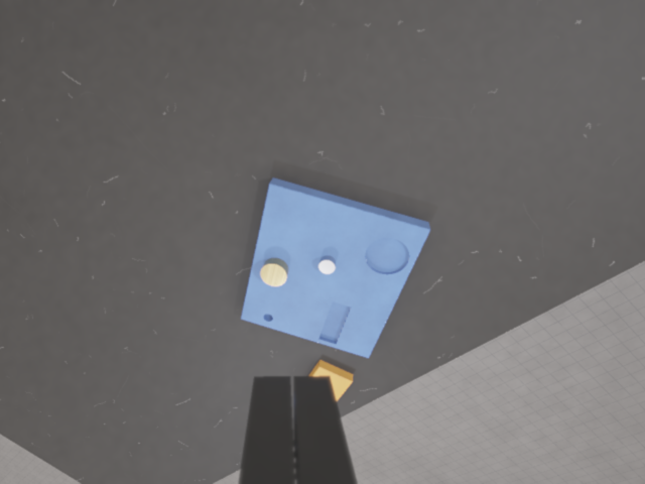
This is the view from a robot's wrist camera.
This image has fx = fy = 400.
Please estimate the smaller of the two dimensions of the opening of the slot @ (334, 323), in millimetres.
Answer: 19
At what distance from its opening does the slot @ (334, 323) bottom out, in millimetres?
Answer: 5
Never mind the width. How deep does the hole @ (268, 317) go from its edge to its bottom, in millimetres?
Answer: 5
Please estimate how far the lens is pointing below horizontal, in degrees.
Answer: 60
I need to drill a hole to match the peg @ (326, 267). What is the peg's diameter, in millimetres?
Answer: 14
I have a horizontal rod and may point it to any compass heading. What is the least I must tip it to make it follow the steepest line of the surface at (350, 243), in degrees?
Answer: 0
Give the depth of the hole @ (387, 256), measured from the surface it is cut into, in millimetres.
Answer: 4
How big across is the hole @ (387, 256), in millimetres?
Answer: 38
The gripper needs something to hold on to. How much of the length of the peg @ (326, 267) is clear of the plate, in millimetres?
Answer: 9
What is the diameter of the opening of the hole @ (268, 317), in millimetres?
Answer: 10
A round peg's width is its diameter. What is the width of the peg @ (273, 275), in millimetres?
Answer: 25
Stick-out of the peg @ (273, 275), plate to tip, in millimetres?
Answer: 11
